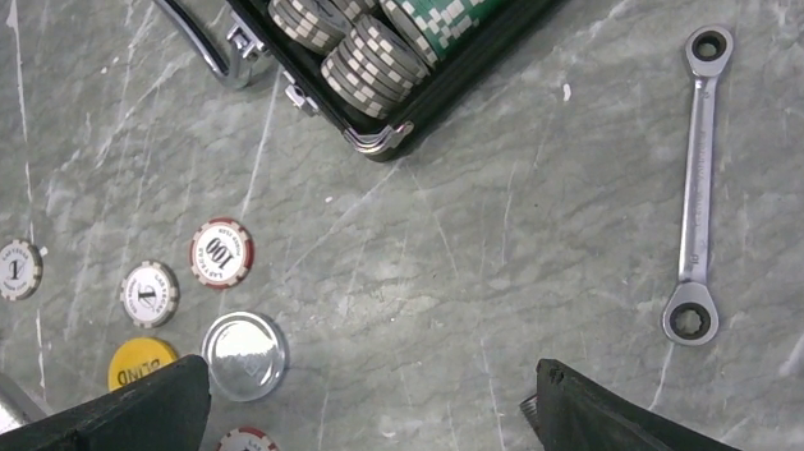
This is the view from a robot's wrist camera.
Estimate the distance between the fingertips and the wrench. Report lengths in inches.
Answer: 6.6 in
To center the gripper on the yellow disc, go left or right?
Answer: left
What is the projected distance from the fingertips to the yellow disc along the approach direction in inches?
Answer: 4.0 in
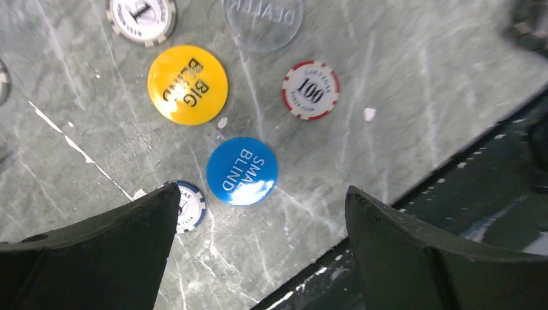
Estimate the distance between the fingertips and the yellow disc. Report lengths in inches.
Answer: 3.5 in
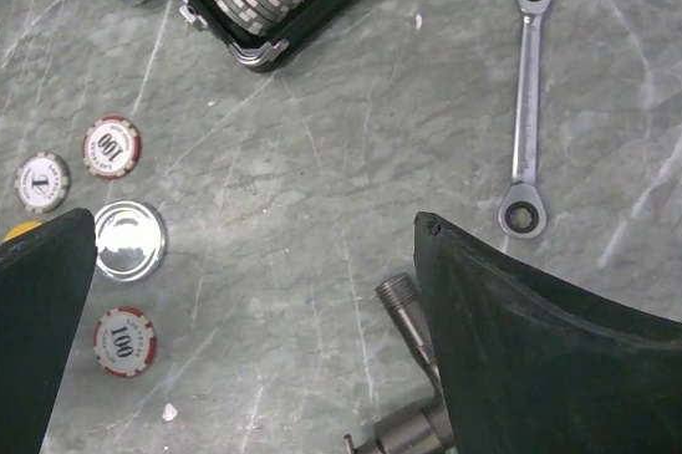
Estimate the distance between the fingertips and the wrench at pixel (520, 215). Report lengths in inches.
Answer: 7.2 in
